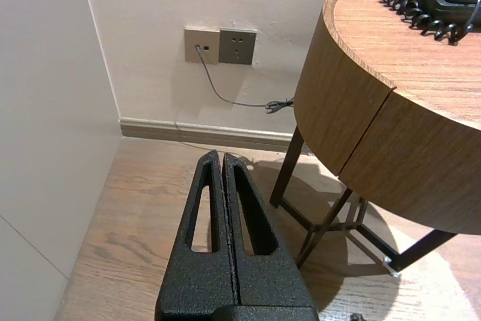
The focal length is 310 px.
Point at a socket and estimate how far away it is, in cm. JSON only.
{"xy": [238, 40], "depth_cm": 71.8}
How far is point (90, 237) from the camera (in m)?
0.808
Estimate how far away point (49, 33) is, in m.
0.566
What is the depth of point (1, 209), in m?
0.493
